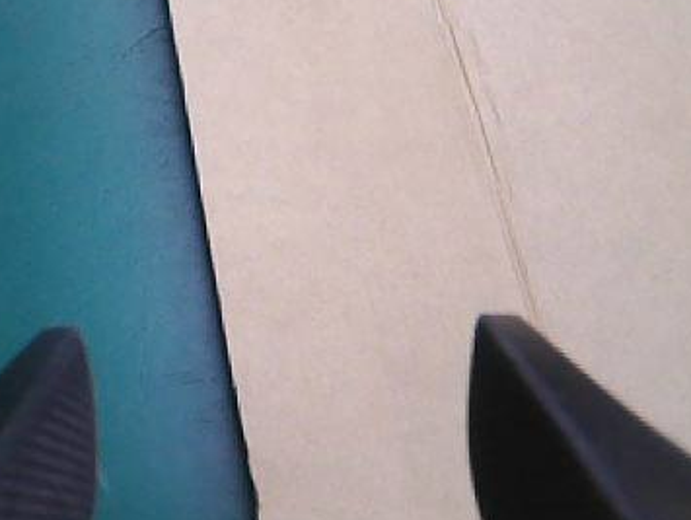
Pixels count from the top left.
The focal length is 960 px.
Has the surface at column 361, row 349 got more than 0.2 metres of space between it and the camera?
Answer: yep
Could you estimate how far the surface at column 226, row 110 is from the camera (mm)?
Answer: roughly 318 millimetres
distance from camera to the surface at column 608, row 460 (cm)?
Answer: roughly 8.7 centimetres
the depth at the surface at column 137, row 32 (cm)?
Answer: roughly 32.4 centimetres
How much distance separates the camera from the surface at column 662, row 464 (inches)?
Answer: roughly 3.4 inches
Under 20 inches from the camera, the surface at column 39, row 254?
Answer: yep
